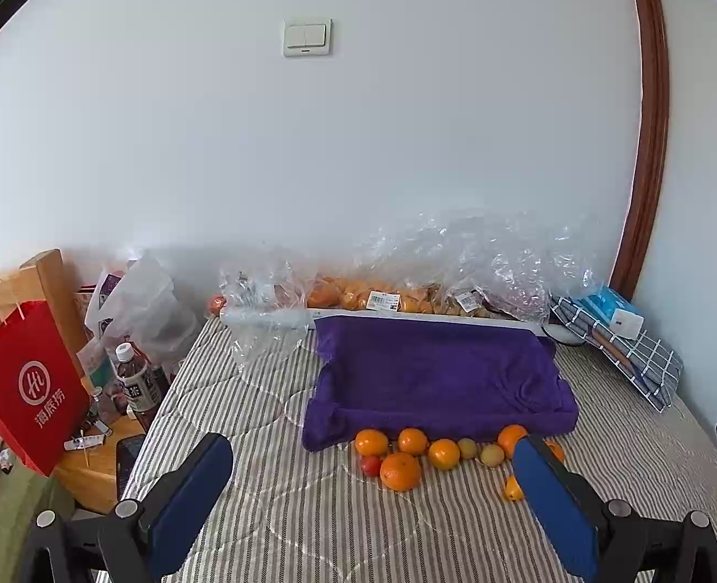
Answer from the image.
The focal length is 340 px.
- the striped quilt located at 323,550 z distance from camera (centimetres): 23.4
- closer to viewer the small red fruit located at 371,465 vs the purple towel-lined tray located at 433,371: small red fruit
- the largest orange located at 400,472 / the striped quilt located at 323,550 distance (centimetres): 11.0
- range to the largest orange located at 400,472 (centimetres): 29.2
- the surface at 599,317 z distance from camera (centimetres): 57.2
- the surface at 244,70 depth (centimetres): 51.8
